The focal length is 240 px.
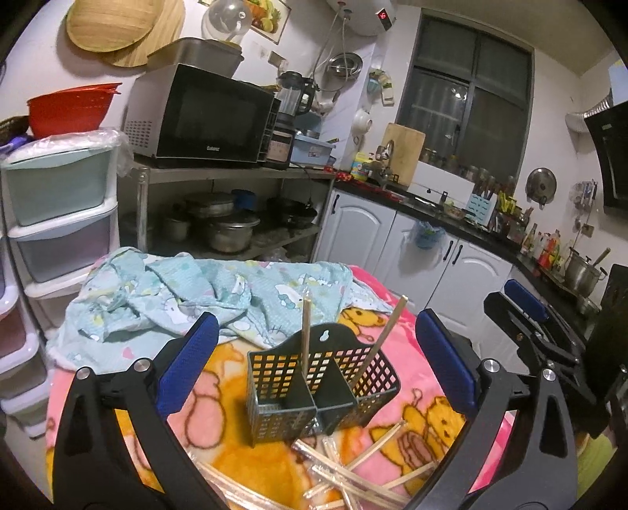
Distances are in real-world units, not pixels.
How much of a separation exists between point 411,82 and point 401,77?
0.175 meters

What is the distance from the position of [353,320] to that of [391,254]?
0.976m

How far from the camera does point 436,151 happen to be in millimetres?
1687

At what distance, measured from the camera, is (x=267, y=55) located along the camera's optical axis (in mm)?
964

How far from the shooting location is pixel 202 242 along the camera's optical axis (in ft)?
3.005

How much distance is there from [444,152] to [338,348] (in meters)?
1.955

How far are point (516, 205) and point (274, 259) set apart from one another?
5.922 feet

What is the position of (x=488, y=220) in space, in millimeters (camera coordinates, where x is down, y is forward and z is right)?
(-229, 1492, 1342)

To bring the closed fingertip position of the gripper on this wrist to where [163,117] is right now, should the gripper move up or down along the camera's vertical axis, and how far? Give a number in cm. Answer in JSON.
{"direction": "up", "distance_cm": 35.6}

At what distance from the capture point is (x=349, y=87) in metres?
1.477

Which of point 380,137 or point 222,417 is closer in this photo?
point 222,417

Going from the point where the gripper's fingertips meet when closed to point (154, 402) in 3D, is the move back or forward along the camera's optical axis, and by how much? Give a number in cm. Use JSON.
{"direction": "back", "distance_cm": 7.9}

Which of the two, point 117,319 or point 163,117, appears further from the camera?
point 163,117

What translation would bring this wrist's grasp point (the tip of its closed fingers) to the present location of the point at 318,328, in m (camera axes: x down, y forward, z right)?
(0.051, 0.125, 0.006)

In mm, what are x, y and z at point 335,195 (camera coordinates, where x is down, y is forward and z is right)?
(-341, 1487, 140)

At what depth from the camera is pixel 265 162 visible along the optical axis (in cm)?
91.8

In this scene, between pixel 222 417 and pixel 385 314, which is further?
pixel 385 314

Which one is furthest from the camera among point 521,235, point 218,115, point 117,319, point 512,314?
point 521,235

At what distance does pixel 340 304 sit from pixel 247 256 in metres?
0.554

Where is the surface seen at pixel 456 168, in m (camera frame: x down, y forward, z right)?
(-0.644, 1.585, 1.123)

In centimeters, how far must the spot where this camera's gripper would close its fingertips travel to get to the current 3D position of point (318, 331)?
13.9

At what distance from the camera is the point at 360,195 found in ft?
4.649

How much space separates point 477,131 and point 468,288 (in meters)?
1.294

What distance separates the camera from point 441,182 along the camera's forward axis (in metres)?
1.633

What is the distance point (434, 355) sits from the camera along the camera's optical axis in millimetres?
83

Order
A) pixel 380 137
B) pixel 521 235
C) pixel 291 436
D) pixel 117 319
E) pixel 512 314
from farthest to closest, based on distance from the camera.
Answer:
pixel 380 137 > pixel 521 235 > pixel 117 319 > pixel 291 436 > pixel 512 314

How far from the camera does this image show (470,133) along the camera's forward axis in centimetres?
150.9
